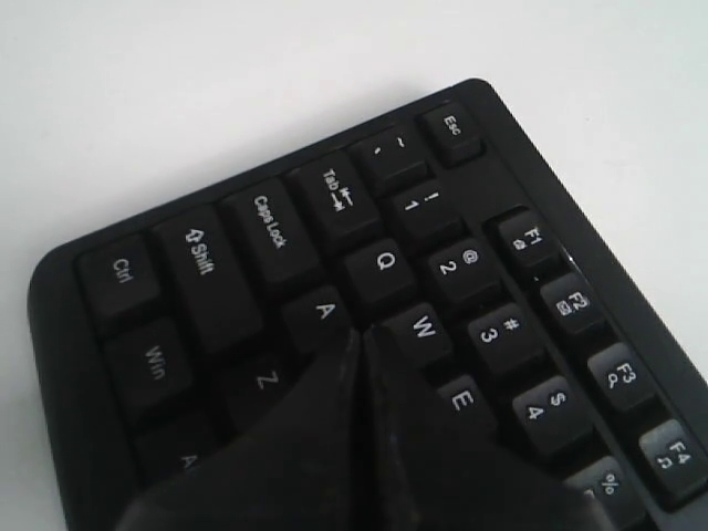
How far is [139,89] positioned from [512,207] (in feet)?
0.401

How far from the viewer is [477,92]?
0.527 feet

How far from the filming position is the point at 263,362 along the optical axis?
0.127 meters

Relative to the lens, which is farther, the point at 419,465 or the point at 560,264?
the point at 560,264

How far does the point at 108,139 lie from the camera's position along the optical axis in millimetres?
169

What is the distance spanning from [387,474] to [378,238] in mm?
84

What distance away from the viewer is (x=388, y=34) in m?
0.192

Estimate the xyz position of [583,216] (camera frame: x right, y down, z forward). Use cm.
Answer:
(6.1, -0.7, 14.4)

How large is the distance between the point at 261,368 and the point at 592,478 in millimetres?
76

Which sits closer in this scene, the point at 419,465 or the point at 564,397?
the point at 419,465

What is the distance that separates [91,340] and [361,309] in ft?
0.213

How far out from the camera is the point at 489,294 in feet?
0.441

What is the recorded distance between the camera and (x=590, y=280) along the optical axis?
0.137 m

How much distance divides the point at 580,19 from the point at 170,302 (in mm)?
172

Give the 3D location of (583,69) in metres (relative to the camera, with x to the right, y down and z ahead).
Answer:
(0.080, -0.060, 0.191)

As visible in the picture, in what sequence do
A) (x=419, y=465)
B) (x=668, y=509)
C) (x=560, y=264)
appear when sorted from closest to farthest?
(x=419, y=465), (x=668, y=509), (x=560, y=264)

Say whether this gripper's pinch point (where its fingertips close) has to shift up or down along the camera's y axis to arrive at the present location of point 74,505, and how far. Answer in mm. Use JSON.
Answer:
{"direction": "down", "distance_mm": 24}

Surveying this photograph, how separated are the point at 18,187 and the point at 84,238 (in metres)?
0.038

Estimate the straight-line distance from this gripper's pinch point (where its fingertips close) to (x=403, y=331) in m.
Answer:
0.019

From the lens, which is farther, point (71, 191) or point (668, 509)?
point (71, 191)

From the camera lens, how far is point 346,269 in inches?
5.34

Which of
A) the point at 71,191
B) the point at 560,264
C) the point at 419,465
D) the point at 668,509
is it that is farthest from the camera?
the point at 71,191

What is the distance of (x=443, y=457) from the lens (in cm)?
6.6

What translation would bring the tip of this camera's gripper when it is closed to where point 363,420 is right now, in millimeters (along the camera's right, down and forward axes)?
(0, -1, -19)

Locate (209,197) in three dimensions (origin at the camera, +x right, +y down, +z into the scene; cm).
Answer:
(-3.9, -1.2, 14.6)

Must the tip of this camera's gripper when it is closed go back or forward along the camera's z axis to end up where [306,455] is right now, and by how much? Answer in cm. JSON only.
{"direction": "back", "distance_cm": 5.4}

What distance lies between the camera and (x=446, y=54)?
19.0 cm
